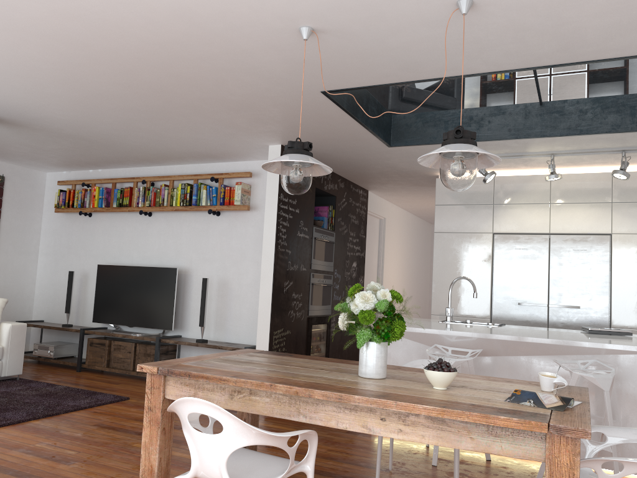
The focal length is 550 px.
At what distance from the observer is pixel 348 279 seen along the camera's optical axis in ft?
22.9

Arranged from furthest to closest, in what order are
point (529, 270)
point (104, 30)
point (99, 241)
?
1. point (99, 241)
2. point (529, 270)
3. point (104, 30)

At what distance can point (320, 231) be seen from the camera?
6.18 m

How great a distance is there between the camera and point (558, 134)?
459cm

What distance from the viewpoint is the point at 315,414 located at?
222cm

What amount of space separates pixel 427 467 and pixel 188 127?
341 cm

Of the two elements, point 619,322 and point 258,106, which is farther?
point 619,322

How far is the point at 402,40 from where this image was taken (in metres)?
3.02

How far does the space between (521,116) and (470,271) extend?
1.88m

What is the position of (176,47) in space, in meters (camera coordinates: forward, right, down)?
(3.28, -0.84, -1.14)

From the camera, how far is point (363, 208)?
7433mm

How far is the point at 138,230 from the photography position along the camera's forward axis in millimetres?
6773

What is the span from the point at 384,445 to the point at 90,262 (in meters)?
4.69

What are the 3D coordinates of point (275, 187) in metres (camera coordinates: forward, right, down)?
(5.37, -0.42, -0.51)

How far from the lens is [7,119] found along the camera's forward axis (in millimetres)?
5023

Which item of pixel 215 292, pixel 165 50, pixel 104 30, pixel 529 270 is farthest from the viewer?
pixel 215 292

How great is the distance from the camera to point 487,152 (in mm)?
2351

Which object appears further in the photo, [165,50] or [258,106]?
[258,106]

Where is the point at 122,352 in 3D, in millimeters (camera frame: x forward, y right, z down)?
(6290, -2238, 1295)

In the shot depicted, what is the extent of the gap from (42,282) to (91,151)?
2.32m

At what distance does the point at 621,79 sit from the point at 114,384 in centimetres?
545

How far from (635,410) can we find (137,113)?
4.31 meters

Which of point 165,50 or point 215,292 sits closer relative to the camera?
point 165,50
